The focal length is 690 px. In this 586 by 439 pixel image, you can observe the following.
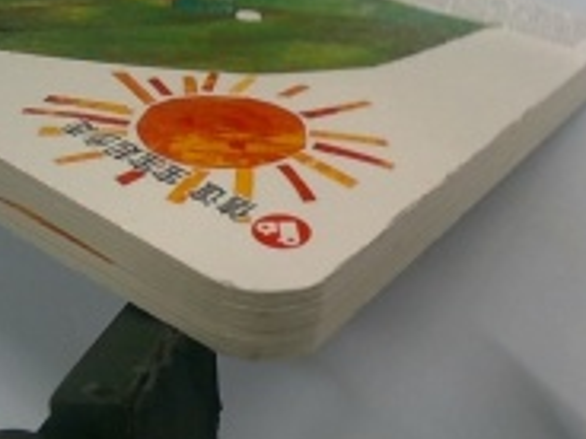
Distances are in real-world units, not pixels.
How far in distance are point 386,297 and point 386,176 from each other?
0.150 ft

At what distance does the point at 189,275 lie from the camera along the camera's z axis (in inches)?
3.02

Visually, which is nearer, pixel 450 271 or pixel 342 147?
pixel 342 147

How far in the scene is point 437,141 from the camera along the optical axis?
0.10 m

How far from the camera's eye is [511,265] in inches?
5.28

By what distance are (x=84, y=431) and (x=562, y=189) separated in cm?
11.3

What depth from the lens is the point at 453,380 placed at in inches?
4.74

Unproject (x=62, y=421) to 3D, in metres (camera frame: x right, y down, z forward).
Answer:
(-0.022, 0.019, 0.066)

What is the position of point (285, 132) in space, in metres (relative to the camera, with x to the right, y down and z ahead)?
(-0.001, -0.013, 0.103)

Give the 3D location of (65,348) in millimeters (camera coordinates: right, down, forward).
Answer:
(-45, 26, 139)

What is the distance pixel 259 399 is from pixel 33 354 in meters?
0.05

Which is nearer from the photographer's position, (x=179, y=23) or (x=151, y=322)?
(x=151, y=322)

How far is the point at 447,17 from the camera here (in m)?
0.17

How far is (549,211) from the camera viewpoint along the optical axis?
0.464ft

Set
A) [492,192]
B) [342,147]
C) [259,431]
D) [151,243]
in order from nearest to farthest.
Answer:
1. [151,243]
2. [342,147]
3. [259,431]
4. [492,192]

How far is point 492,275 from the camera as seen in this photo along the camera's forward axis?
0.13 meters

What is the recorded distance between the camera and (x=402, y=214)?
3.44 inches

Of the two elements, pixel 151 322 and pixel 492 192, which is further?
pixel 492 192

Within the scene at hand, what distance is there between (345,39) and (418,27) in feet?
0.08

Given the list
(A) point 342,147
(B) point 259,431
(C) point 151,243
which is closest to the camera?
(C) point 151,243

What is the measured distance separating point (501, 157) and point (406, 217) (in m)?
0.03

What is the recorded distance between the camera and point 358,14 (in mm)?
166

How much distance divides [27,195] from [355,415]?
2.56 inches
